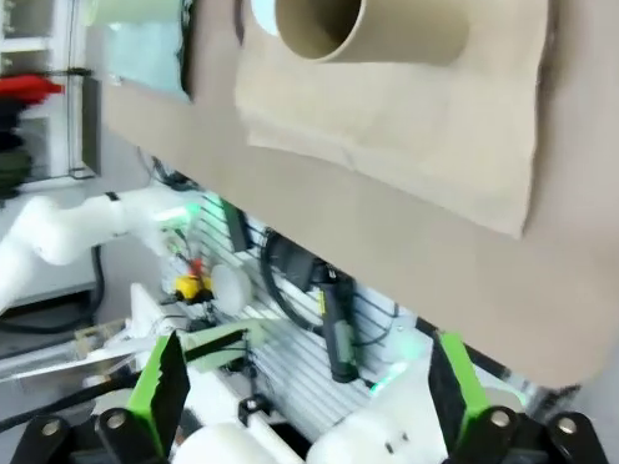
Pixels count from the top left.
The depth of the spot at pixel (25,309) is 4744 mm.
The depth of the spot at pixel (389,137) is 438 mm.
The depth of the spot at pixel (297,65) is 519 mm.
